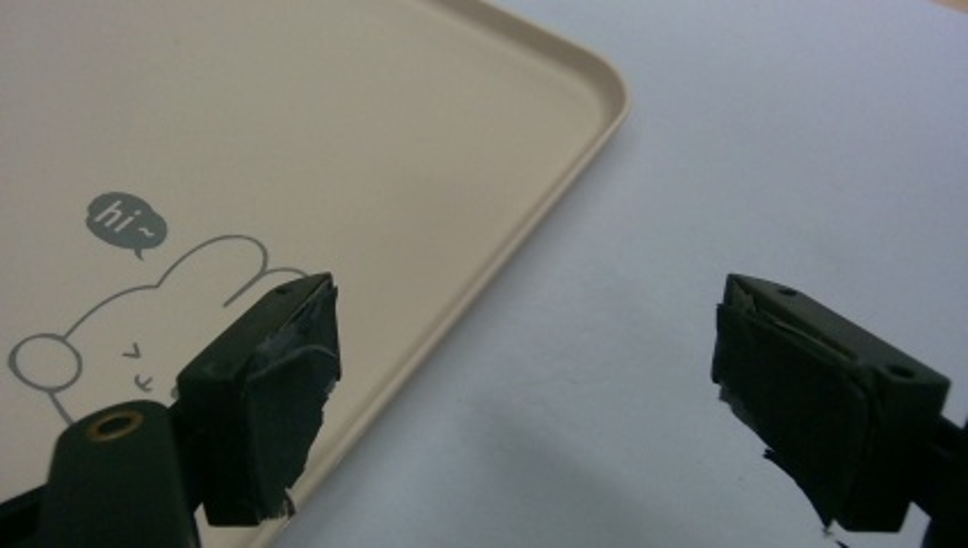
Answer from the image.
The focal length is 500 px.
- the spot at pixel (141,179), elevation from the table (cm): 0.0
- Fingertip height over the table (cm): 5.2
